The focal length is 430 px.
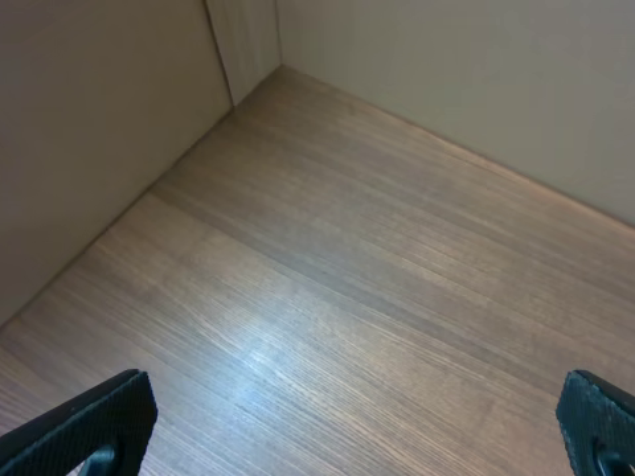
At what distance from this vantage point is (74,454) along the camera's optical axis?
0.074 metres

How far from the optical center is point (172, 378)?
0.445 metres

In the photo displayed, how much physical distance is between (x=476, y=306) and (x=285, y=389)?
8.76 inches

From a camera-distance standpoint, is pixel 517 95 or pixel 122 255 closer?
pixel 517 95

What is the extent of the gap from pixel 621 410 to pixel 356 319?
1.304ft

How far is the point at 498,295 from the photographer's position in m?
0.464

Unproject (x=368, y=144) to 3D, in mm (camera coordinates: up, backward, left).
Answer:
(128, -584, -71)

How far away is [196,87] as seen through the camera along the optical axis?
0.554 m

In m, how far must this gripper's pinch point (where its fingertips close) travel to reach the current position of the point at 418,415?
0.355

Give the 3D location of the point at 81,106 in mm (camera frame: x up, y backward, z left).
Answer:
(128, -439, 227)

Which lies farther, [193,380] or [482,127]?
[482,127]

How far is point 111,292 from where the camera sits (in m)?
0.497

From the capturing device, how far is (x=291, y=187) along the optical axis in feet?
1.824

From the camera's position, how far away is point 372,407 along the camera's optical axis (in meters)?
0.416

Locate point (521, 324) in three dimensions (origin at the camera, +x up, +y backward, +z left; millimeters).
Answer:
(-94, -445, -222)

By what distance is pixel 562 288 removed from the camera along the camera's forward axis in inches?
18.15

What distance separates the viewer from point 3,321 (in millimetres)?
482

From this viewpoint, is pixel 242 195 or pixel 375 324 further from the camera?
pixel 242 195

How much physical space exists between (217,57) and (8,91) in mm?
246

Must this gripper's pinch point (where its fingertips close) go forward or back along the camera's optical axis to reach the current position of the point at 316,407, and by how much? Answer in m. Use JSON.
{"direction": "forward", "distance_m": 0.325}

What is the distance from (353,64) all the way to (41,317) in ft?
1.592

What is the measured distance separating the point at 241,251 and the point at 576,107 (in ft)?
1.330

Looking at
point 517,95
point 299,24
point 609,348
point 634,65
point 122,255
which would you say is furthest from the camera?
point 299,24

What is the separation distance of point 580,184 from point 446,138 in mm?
182

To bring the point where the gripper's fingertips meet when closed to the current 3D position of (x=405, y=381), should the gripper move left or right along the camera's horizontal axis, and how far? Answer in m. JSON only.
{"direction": "right", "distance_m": 0.080}

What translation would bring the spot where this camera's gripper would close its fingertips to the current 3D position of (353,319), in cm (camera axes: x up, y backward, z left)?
(-5.4, -36.8, -3.1)

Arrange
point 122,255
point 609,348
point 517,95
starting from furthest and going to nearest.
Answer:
point 122,255
point 517,95
point 609,348
